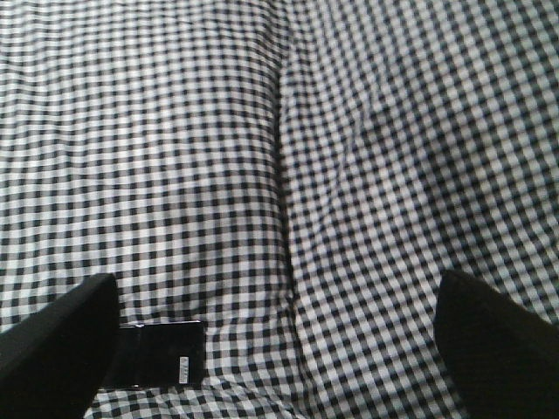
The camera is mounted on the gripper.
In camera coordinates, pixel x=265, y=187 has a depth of 60.1 cm.
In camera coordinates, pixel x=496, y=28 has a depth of 59.1 cm.
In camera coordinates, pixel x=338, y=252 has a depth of 61.4 cm.
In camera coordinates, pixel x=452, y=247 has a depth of 59.3 cm.
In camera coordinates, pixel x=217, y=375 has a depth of 51.7 cm.
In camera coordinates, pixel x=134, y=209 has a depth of 56.9 cm.
